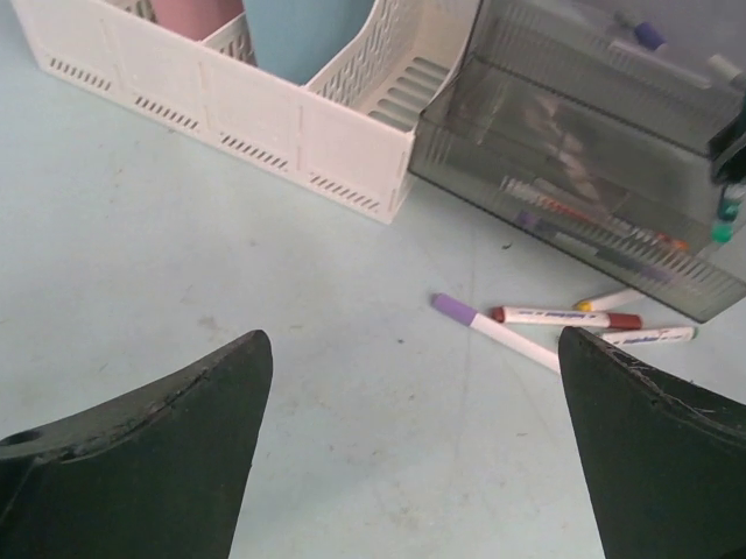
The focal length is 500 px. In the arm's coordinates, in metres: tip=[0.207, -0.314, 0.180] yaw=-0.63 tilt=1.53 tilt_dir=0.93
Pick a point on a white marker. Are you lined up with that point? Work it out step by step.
White marker: pixel (448, 305)
Spot straight below the gripper: (346, 491)
Error right in the image ≈ 0.061 m
Error up in the image ≈ 0.130 m
Image right, in the arm's axes = (cos(yaw), sin(yaw)) = (cos(-0.63), sin(-0.63)) = (0.808, -0.589)
Image up, in the arm's axes = (-sin(yaw), cos(yaw)) = (0.589, 0.808)
Move = error right × image right + error up × image up = 0.061 × (0.808, -0.589) + 0.130 × (0.589, 0.808) = (0.126, 0.069) m
Goal = tip + move = (0.207, -0.314) + (0.126, 0.069) = (0.333, -0.245) m
Distance to move = √(0.126² + 0.069²) = 0.144 m
Lined up (within 0.02 m)? 0.144 ≥ 0.02, so no
